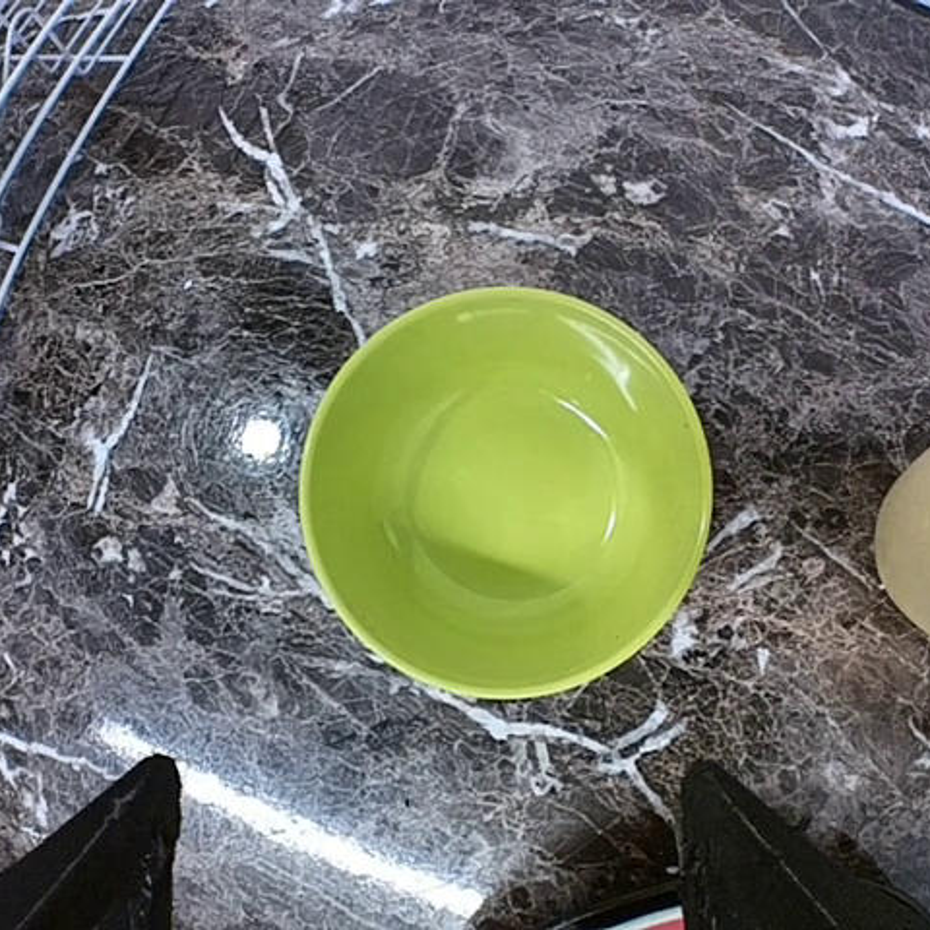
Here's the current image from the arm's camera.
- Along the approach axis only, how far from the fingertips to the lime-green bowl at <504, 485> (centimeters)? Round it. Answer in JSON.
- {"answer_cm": 13}
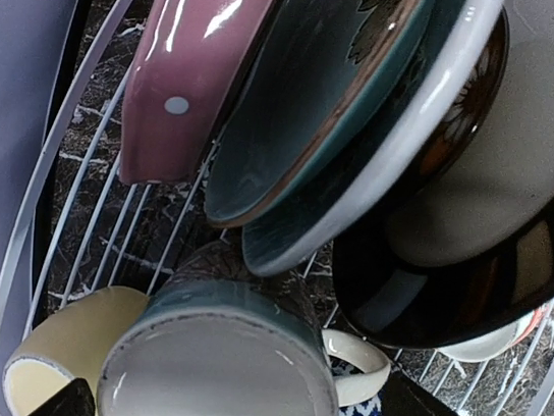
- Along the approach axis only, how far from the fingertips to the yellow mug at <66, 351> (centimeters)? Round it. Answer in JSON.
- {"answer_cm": 4}
